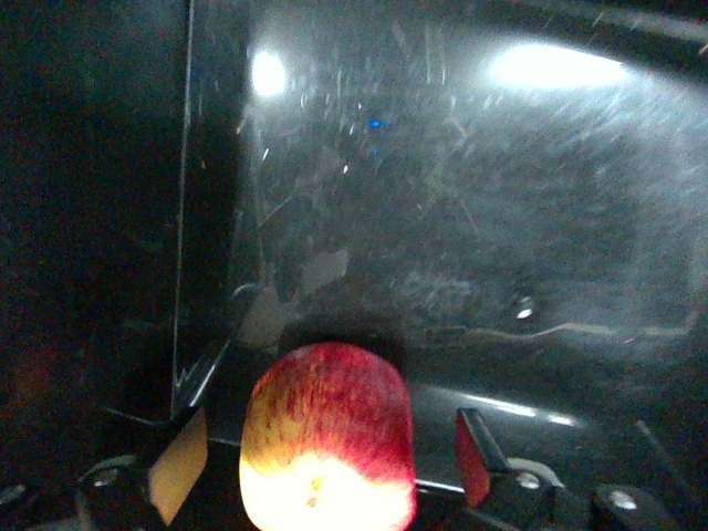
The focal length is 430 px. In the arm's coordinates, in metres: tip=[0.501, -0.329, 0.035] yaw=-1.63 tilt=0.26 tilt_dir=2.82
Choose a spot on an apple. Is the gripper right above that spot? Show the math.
Apple: pixel (328, 436)
Where the gripper would land: (330, 432)
Gap right in the picture ≈ 0.002 m
Gap up in the picture ≈ 0.017 m
Picture right, in the arm's axes = (cos(yaw), sin(yaw)) = (cos(-1.63), sin(-1.63)) = (-0.059, -0.998)
Picture up, in the arm's axes = (-sin(yaw), cos(yaw)) = (0.998, -0.059)
Move = gap right × picture right + gap up × picture up = 0.002 × (-0.059, -0.998) + 0.017 × (0.998, -0.059) = (0.017, -0.003) m
New position = tip + move = (0.501, -0.329) + (0.017, -0.003) = (0.518, -0.332) m
Distance to move = √(0.017² + (-0.003)²) = 0.017 m
Lined up (within 0.02 m)? 0.017 < 0.02, so yes
